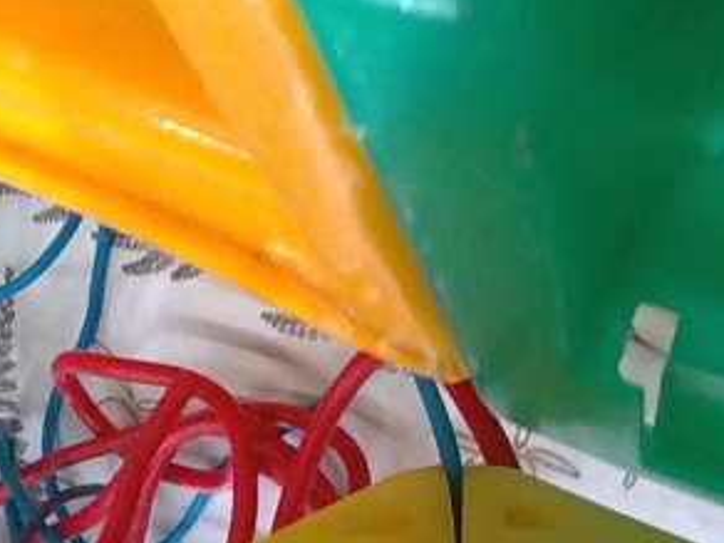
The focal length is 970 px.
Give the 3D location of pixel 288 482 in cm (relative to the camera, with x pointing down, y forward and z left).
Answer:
(2.7, 13.3, 0.9)

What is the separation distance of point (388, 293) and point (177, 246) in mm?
41

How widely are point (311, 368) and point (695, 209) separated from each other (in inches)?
2.63

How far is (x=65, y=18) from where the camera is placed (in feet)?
0.317

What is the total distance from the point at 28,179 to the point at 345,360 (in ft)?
0.160

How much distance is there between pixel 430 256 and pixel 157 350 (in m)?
0.101

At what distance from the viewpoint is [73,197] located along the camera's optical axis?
0.350 feet

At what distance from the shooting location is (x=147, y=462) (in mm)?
146

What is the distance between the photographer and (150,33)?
0.312ft

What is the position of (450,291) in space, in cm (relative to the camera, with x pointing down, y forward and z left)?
(0.1, 6.3, -0.6)

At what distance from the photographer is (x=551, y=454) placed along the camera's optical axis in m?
0.124

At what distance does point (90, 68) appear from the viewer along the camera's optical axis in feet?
0.292

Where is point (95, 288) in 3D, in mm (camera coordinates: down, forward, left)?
(2, 154, 41)

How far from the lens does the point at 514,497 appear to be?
85 mm

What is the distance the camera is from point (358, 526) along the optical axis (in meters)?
0.082

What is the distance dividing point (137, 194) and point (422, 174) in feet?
0.189

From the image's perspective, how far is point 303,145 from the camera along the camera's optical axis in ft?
0.163
